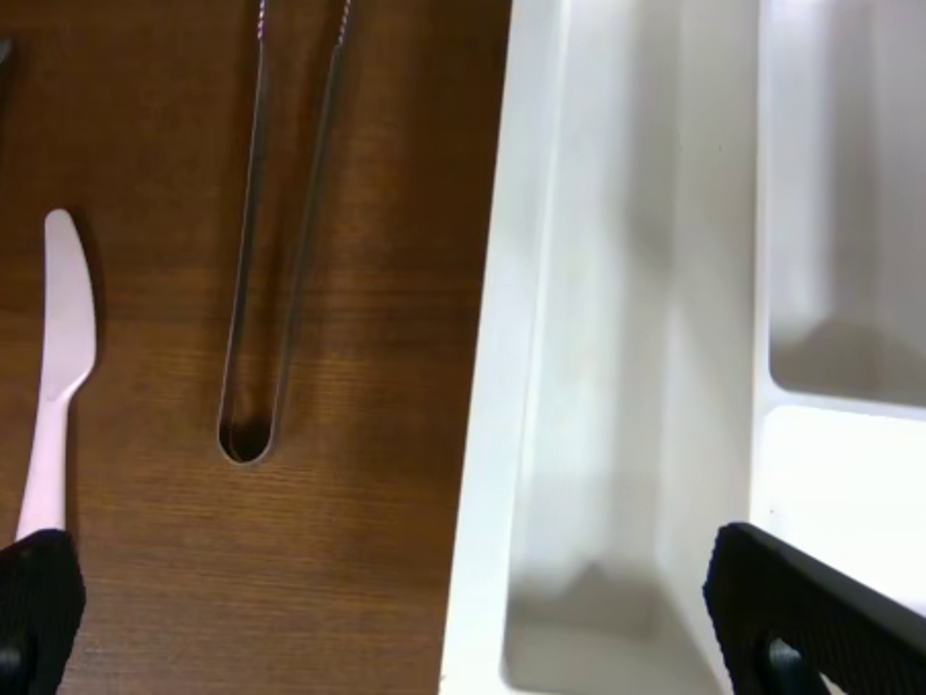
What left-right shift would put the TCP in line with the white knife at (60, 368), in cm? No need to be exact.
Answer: left: 14
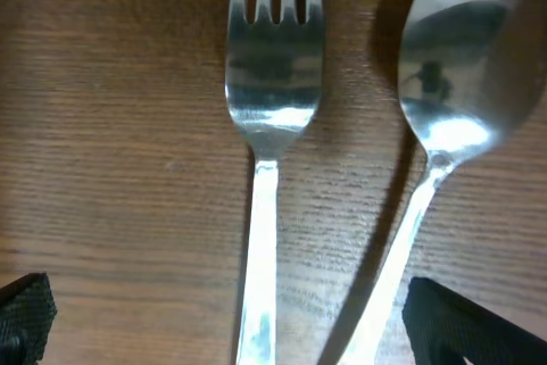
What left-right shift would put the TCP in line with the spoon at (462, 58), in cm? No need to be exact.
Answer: right: 6
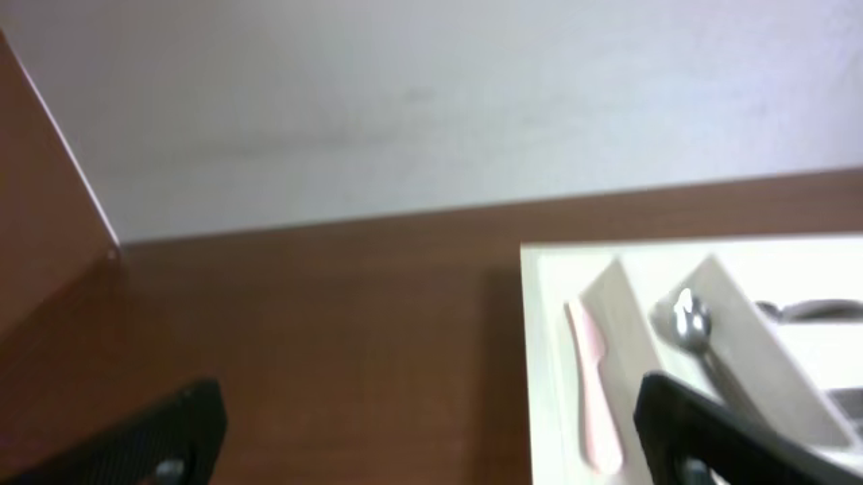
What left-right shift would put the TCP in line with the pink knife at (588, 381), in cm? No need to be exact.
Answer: right: 12
